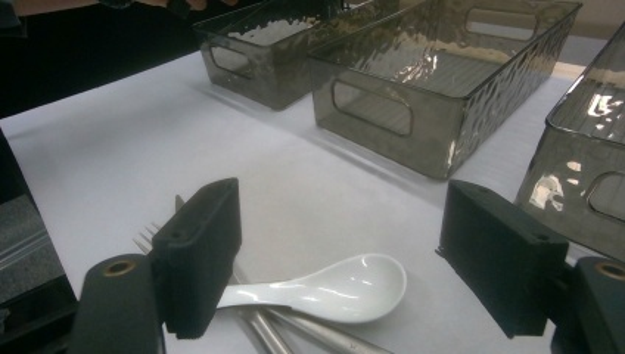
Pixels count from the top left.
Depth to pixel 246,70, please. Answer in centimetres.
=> approximately 37.2 centimetres
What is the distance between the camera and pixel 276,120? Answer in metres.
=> approximately 0.362 metres
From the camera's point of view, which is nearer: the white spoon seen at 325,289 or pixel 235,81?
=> the white spoon seen at 325,289
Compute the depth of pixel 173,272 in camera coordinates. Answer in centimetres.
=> approximately 6.5 centimetres
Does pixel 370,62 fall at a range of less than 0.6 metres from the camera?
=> yes
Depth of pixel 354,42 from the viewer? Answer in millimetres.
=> approximately 337 millimetres
